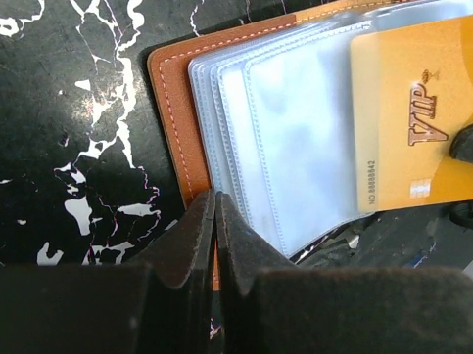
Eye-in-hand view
Would the gripper have to move left or right to meet the yellow card near column 427, row 78?
Answer: Should be right.
Tool tip moves 43 mm along its heading. Still short of the yellow card near column 427, row 78 afterwards? (yes/no)
Answer: no
